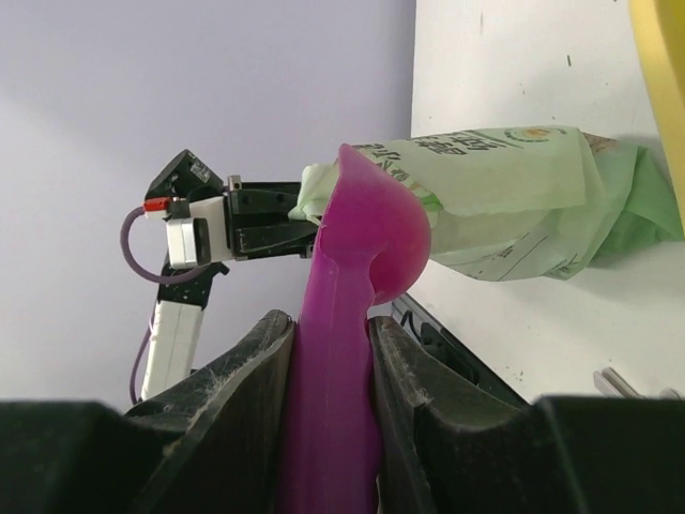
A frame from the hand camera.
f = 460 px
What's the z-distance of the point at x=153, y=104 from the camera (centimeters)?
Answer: 81.7
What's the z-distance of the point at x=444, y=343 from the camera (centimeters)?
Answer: 70.6
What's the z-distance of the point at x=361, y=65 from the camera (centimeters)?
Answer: 87.1
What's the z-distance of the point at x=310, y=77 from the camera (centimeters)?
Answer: 85.8
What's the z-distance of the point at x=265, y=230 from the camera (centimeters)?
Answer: 42.9
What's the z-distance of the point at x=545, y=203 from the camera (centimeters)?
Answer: 28.5
